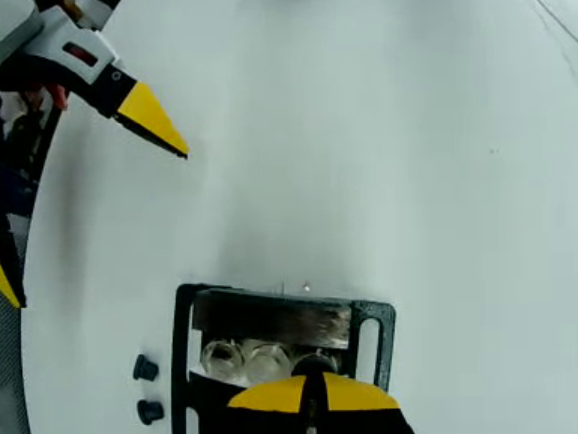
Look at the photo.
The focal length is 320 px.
Pixel x=541, y=56 has a depth from the camera of 20.7 centimetres.
Pixel x=71, y=341 is at a depth of 19.7 centimetres.
The z-distance from the camera to pixel x=328, y=152 is 20.6 centimetres.
